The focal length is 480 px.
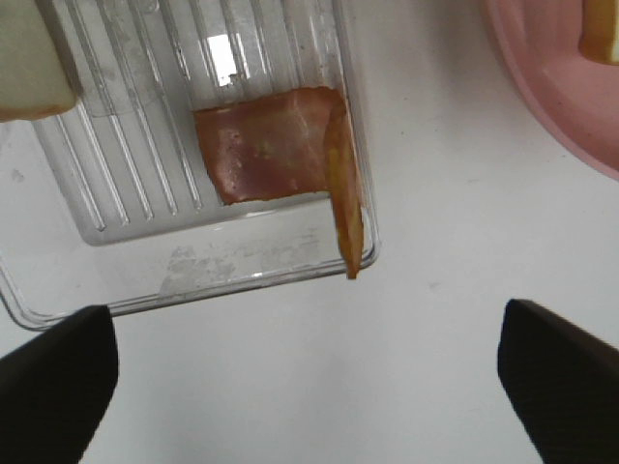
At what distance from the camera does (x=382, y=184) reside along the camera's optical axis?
0.687 feet

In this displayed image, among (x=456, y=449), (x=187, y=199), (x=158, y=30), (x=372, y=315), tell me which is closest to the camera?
(x=158, y=30)

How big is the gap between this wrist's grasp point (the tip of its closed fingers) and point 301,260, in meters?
0.058

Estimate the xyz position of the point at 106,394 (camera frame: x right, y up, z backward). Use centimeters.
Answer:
(-4.8, -4.4, -11.5)

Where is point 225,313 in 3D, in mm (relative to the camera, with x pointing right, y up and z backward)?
(-40, -50, -231)

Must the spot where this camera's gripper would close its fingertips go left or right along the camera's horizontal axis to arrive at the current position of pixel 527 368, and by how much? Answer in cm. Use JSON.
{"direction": "right", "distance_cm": 5.0}

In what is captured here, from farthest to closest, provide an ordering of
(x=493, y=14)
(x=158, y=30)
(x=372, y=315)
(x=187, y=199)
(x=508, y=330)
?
(x=372, y=315)
(x=187, y=199)
(x=158, y=30)
(x=493, y=14)
(x=508, y=330)

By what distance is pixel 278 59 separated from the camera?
188 mm

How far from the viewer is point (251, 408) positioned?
0.832ft

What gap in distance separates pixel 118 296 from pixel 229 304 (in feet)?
0.170

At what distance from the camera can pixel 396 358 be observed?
0.245 meters

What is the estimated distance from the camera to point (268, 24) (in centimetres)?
18.4

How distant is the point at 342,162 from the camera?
12.0 centimetres

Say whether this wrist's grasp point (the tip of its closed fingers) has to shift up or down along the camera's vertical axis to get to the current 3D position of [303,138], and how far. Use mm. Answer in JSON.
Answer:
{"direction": "up", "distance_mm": 60}

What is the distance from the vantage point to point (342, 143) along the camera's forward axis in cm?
12.3

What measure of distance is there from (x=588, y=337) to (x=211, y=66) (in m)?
0.155

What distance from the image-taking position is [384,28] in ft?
0.610

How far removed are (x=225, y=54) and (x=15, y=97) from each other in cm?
7.4

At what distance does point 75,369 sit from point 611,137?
0.207 meters

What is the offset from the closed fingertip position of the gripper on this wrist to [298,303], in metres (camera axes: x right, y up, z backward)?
(-0.004, -0.013, -0.110)

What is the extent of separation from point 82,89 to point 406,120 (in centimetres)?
13.1

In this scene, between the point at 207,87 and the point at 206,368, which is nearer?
the point at 207,87

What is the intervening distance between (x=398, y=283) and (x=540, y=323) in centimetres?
12.6

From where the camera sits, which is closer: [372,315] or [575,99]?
[575,99]

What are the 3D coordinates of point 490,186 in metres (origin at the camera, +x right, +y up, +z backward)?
(0.081, 0.011, -0.212)

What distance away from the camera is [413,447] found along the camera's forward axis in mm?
270

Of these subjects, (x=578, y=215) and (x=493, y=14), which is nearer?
(x=493, y=14)
